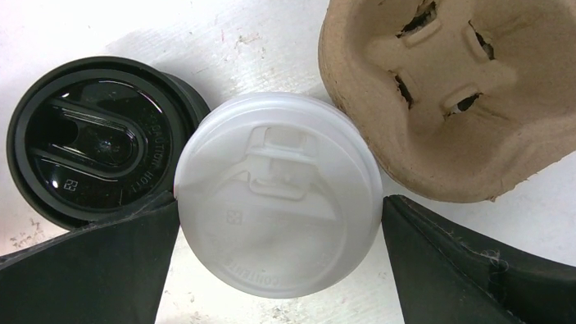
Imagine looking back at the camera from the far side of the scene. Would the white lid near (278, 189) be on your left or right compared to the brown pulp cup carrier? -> right
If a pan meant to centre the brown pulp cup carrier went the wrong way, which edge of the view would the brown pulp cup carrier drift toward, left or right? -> right
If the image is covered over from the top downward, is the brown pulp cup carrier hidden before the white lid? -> yes
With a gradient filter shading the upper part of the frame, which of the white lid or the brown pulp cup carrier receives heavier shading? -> the brown pulp cup carrier
